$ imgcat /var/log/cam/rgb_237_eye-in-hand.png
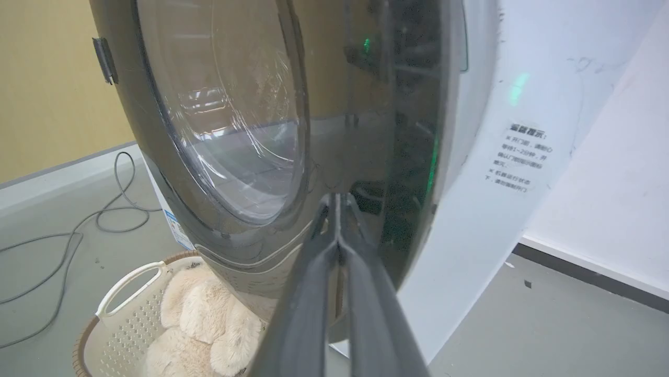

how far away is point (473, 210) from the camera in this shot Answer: It's about 21.6 cm away.
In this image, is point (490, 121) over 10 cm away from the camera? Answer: Yes.
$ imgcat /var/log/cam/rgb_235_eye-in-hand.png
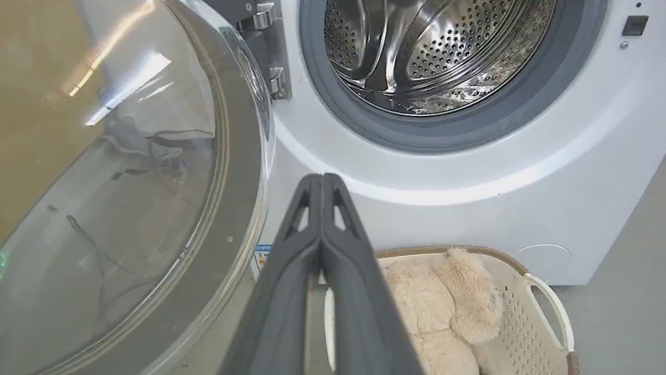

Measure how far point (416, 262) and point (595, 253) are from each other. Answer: Just about 30.7 cm.
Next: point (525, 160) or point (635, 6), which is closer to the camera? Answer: The closer one is point (635, 6).
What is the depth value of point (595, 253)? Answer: It's roughly 58.4 cm from the lens.
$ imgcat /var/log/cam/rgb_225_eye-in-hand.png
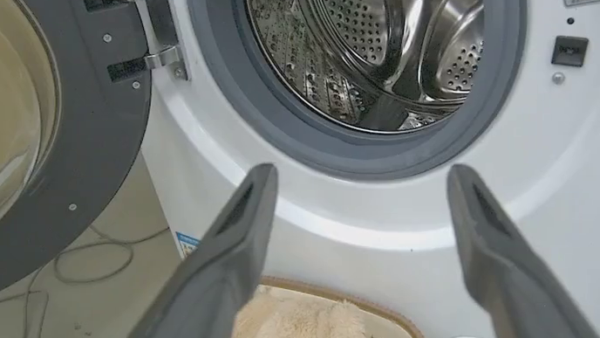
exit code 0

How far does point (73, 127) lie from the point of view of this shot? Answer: I'd say 46.6 cm.
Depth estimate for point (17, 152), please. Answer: Around 40.9 cm.
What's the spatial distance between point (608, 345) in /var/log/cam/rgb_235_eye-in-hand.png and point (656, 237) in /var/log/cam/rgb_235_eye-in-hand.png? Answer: Somewhere around 32.1 cm.
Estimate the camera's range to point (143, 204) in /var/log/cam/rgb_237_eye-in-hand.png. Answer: I'd say 80.9 cm.
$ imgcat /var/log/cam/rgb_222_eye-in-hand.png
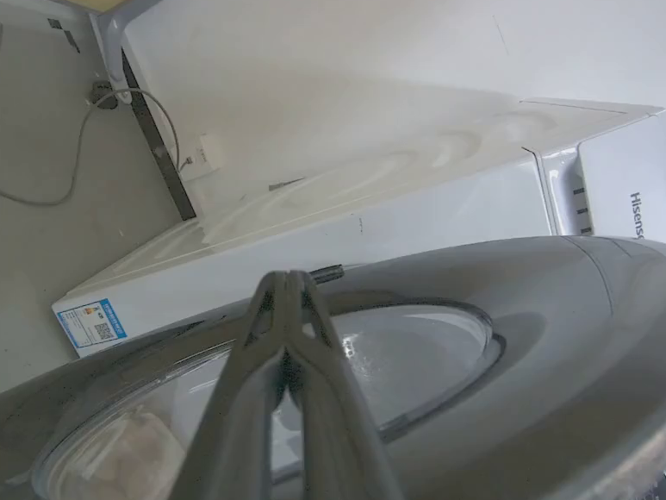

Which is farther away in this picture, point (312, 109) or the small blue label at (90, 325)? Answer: Point (312, 109) is further.
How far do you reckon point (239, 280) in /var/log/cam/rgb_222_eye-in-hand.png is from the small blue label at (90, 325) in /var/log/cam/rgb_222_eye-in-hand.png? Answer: The distance is about 27.4 cm.
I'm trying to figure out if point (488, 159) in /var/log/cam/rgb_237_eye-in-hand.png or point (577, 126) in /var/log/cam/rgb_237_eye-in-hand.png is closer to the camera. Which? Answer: Point (577, 126) in /var/log/cam/rgb_237_eye-in-hand.png, I think.
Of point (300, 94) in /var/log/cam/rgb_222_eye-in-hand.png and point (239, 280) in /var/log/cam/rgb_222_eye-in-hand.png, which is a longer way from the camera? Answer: Point (300, 94) in /var/log/cam/rgb_222_eye-in-hand.png, I'd say.
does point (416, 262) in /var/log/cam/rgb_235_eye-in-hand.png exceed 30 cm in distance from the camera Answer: Yes.
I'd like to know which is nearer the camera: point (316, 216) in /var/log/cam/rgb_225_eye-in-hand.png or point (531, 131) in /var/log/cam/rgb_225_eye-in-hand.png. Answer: It looks like point (531, 131) in /var/log/cam/rgb_225_eye-in-hand.png is nearer.
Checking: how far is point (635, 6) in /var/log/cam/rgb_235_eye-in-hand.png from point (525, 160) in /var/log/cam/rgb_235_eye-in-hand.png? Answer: Approximately 21.5 cm.
